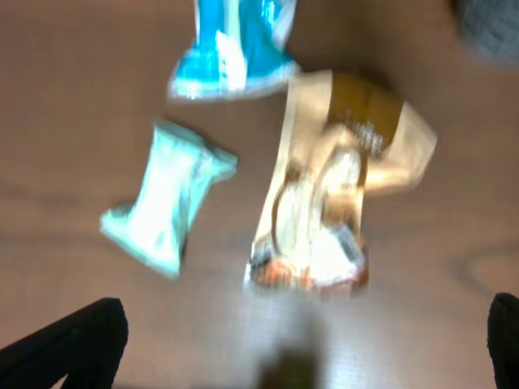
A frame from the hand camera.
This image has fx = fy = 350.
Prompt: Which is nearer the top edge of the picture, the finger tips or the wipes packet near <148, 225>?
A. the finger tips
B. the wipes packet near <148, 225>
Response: B

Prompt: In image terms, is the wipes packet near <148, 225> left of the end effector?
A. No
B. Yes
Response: B

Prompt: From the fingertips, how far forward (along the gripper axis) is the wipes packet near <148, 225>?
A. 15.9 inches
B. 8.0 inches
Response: B

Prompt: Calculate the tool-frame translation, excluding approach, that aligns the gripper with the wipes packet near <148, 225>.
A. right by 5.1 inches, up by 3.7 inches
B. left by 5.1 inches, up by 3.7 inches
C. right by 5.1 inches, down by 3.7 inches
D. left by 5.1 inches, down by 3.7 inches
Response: D

